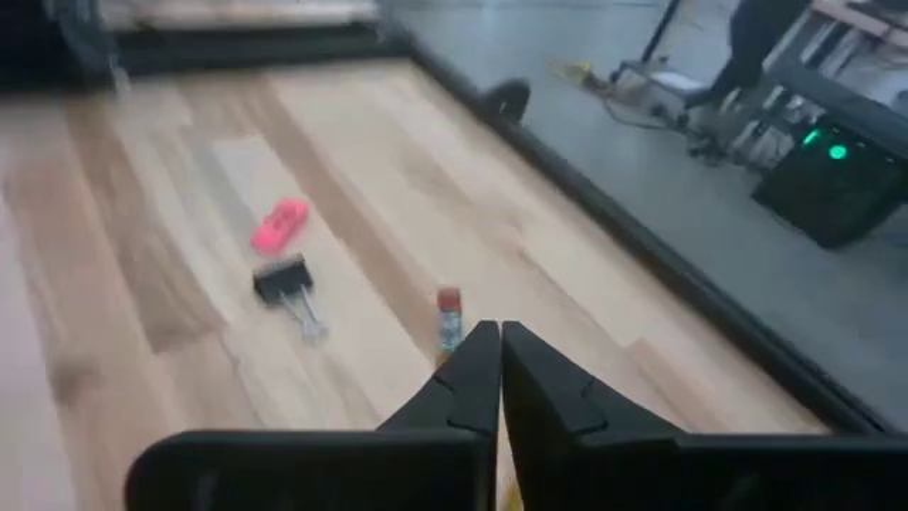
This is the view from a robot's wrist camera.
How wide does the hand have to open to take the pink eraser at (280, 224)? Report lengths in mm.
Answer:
That'd be about 26 millimeters.
